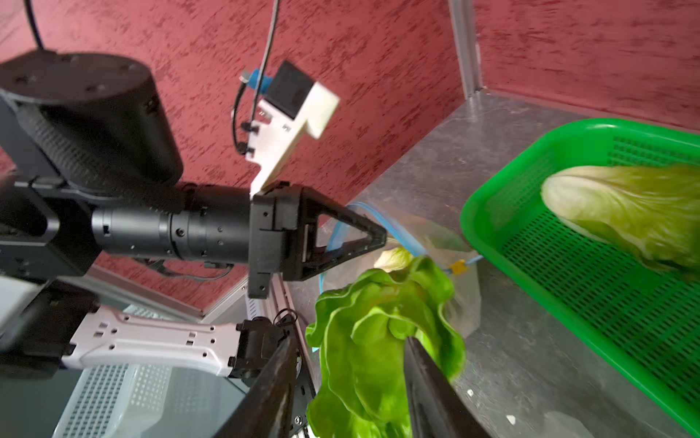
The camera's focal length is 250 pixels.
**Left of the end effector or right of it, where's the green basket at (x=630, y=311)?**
right

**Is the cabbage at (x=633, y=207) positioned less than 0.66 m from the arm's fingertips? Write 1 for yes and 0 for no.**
1

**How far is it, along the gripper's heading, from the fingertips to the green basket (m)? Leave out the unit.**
0.162

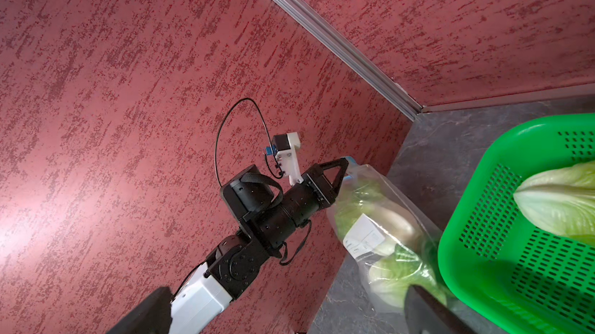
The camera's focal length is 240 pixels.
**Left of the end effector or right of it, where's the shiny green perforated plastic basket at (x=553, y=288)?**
right

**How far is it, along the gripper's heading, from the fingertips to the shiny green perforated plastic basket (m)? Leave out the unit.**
0.158

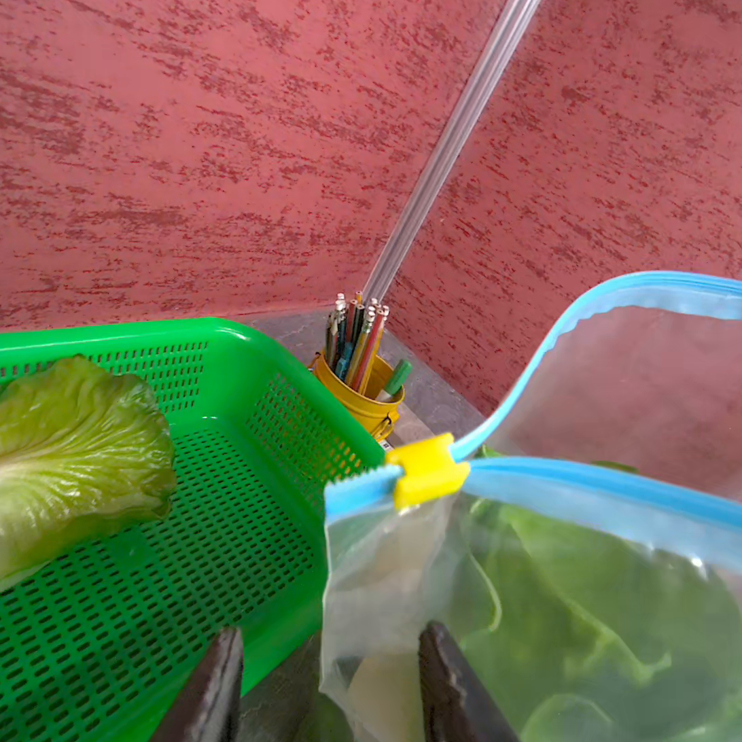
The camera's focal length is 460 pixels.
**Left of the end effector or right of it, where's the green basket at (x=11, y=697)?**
left

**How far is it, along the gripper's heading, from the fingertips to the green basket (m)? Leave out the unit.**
0.089

